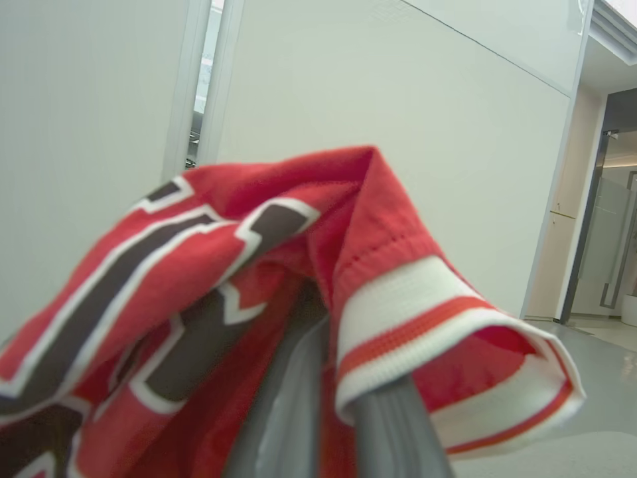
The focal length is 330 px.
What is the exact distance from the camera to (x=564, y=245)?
11.656ft

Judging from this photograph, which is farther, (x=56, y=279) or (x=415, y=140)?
(x=415, y=140)

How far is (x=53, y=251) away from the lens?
0.533m

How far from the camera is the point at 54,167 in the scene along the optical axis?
519mm

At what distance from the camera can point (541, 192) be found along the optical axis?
3.061 ft

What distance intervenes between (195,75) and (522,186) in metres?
0.870

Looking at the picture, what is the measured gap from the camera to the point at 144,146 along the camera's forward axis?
56.2 centimetres

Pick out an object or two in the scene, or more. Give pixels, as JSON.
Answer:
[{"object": "jersey", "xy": [167, 299]}]

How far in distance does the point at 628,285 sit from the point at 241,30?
5.084 meters

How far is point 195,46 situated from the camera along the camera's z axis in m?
0.569

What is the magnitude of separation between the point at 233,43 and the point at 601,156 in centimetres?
448.3

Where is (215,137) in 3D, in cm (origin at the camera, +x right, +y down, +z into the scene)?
(-18.9, -18.7, 60.1)

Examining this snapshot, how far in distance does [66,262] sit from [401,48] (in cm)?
77.7

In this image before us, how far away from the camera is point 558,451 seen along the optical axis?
0.608 m

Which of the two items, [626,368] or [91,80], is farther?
[626,368]

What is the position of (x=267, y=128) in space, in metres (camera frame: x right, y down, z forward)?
(-0.099, -0.212, 0.629)

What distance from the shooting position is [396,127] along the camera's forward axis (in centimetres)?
73.0

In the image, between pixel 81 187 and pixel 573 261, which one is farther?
pixel 573 261
